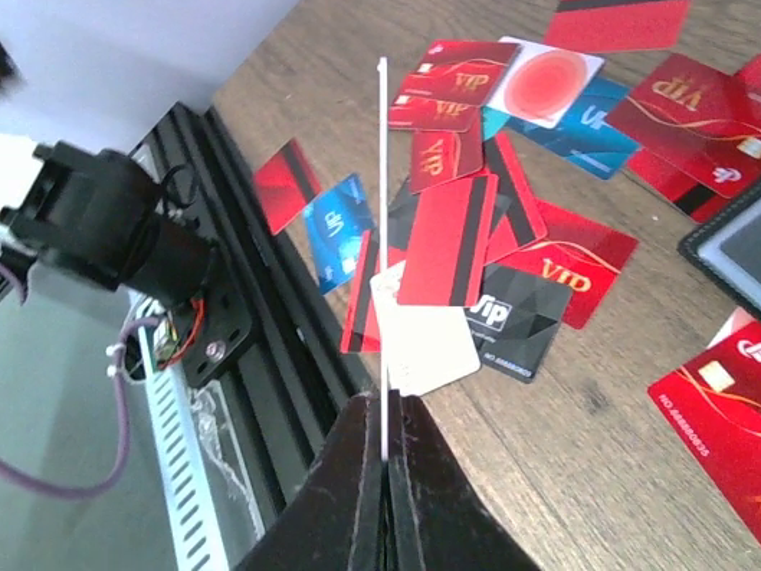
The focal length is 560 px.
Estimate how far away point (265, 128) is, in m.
0.534
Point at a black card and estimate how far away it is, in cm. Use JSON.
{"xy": [515, 315], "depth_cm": 29.2}
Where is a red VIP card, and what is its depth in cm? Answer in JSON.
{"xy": [753, 412], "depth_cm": 21.4}
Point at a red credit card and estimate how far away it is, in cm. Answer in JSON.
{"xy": [445, 255], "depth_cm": 33.4}
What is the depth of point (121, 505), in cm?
39.7
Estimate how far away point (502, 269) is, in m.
0.310
